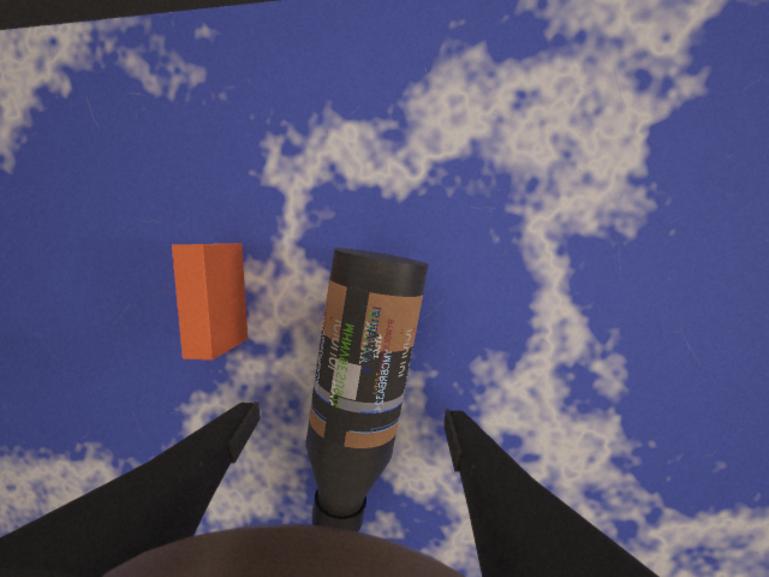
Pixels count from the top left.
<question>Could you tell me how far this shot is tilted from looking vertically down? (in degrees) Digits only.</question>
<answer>10</answer>
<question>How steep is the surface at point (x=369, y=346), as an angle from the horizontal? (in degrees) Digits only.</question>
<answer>9</answer>
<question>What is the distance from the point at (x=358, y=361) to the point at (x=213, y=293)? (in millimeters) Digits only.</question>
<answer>85</answer>
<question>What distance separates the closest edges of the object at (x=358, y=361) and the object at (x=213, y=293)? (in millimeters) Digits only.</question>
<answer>52</answer>
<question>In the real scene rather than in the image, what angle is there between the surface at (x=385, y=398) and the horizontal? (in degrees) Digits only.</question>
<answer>39</answer>
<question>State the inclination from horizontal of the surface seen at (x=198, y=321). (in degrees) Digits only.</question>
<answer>0</answer>
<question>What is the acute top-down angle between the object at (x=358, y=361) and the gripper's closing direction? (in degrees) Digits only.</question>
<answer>82</answer>
